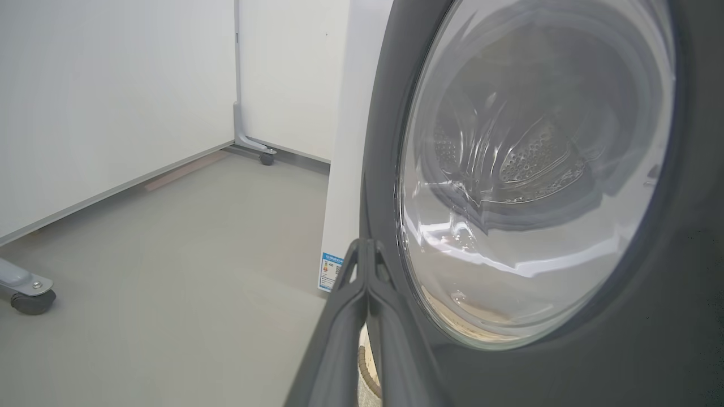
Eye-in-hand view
Estimate the camera's range to point 56,180. Answer in m. Answer in a sentence. The picture puts point 56,180 at a depth of 0.605 m.
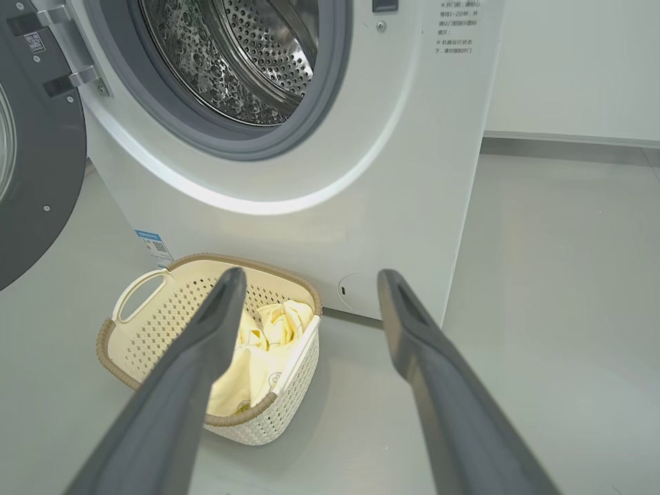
Estimate the camera's range to the basket at 153,331. Answer in m. Answer in a sentence. The picture puts the basket at 153,331 at a depth of 0.494 m.
